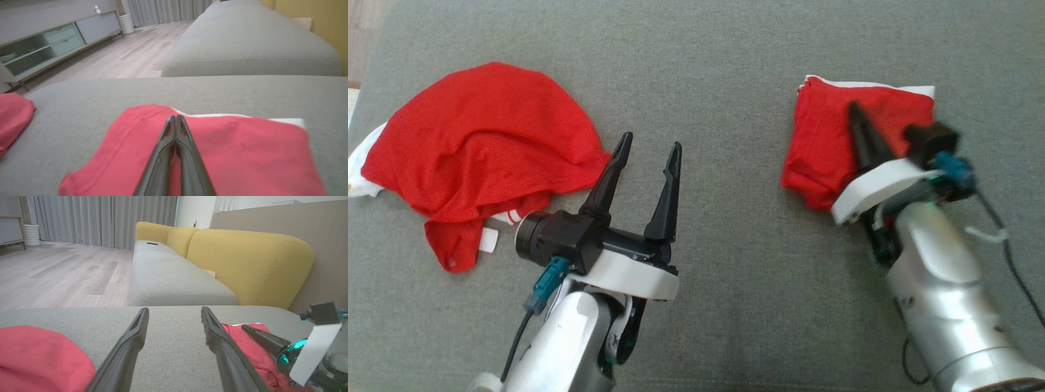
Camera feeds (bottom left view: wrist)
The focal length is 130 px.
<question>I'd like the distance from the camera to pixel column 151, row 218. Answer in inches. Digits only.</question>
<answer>125.0</answer>
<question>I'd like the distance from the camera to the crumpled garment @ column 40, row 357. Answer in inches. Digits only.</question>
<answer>6.7</answer>
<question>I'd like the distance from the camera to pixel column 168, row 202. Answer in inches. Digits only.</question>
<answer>122.1</answer>
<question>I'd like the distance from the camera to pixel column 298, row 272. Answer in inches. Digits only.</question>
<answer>25.6</answer>
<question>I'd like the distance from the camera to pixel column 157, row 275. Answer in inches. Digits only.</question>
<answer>28.5</answer>
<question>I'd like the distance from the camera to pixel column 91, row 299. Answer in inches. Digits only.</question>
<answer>41.8</answer>
